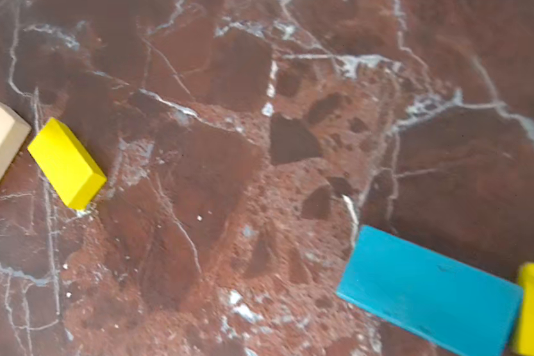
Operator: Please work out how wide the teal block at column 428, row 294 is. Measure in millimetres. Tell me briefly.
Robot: My estimate is 30 millimetres.
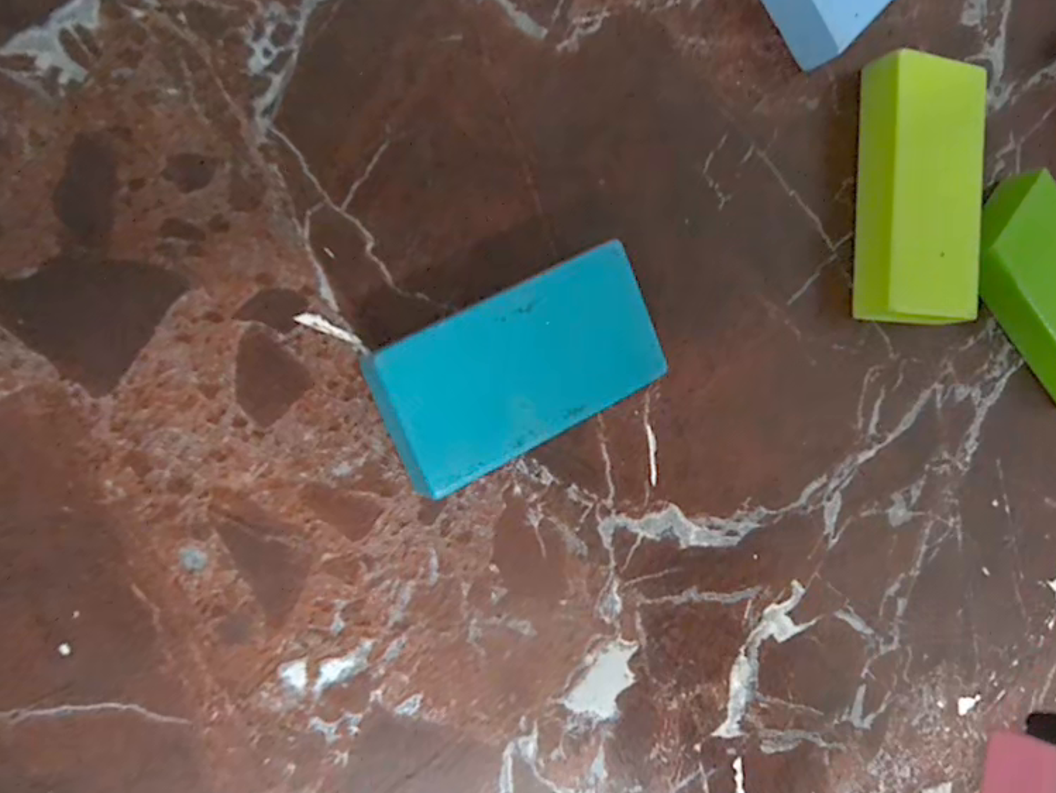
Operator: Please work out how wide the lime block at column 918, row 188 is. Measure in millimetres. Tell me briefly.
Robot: My estimate is 34 millimetres.
